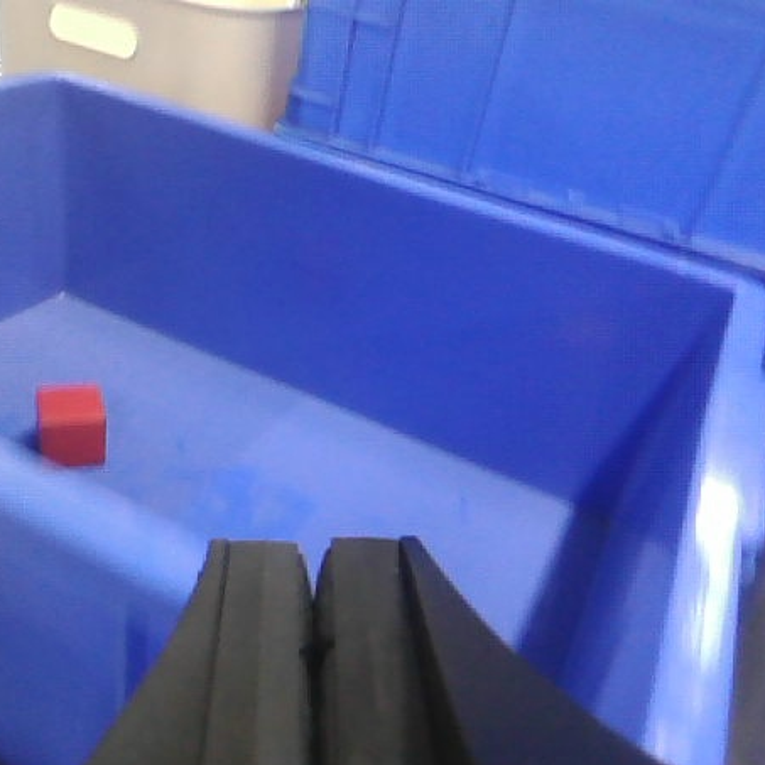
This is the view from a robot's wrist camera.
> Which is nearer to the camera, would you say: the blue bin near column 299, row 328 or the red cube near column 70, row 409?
the red cube
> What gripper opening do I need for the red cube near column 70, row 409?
Best guess: 3.6 centimeters.
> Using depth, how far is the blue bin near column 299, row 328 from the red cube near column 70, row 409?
About 16.8 centimeters.
